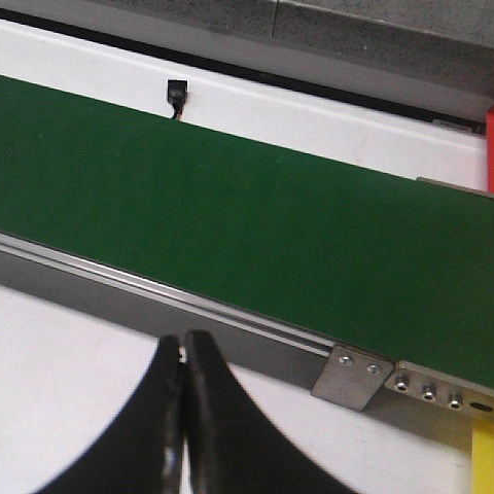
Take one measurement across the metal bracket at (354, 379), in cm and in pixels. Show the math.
True size ≈ 3.3 cm
Edge pixels: (323, 368), (378, 388)
Apparent size = √((378 − 323)² + (388 − 368)²) = 59 px
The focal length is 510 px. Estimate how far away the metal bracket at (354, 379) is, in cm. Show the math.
Depth = focal length × true size ÷ apparent size = 510 × 3.3 ÷ 59 = 28.5 cm
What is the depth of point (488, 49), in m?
0.435
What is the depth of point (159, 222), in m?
0.337
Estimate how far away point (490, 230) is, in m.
0.339
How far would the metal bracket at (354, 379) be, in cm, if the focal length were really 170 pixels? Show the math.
Depth = focal length × true size ÷ apparent size = 170 × 3.3 ÷ 59 = 9.5 cm
